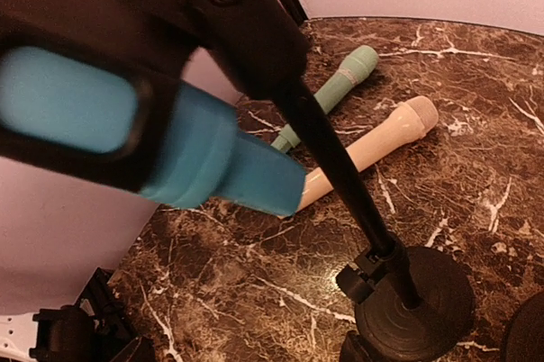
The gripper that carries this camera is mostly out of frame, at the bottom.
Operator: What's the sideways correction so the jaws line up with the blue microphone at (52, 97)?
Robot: left: 36 millimetres
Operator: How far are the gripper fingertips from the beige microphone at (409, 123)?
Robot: 314 millimetres
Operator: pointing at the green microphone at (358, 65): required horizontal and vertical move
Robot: right: 161 millimetres / up: 87 millimetres
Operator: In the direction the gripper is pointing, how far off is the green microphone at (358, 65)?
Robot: 386 millimetres
